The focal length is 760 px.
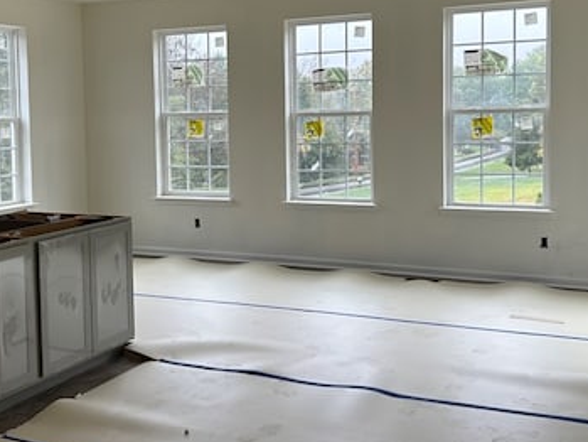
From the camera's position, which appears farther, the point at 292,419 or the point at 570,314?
the point at 570,314

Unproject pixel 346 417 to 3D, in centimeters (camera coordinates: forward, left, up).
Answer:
(389, -25, -97)

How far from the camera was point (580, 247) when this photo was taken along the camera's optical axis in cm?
667

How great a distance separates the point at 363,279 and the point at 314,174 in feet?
4.04

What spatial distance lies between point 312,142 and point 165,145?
5.65 ft

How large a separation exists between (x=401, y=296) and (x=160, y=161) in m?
3.23

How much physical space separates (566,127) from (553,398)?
3112mm

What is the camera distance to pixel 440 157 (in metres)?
6.99

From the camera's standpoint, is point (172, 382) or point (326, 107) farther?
point (326, 107)

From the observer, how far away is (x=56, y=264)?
4222mm

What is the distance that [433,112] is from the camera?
22.7 ft

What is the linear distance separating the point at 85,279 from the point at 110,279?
25 centimetres

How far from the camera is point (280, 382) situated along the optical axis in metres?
4.38

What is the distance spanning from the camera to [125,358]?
4.82m

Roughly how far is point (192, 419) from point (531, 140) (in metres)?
4.24

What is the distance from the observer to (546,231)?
22.1 feet

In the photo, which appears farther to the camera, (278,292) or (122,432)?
(278,292)

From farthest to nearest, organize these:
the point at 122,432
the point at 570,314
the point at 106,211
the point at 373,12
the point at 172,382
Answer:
1. the point at 106,211
2. the point at 373,12
3. the point at 570,314
4. the point at 172,382
5. the point at 122,432

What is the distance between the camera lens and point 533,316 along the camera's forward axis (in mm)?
5745

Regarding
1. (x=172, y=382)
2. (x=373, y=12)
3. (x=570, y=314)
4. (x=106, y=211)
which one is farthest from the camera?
(x=106, y=211)

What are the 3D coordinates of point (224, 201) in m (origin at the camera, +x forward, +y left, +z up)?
(7.88, 0.73, 0.21)

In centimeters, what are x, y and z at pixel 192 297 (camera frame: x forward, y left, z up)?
(628, 84, -63)

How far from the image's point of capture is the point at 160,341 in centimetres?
499
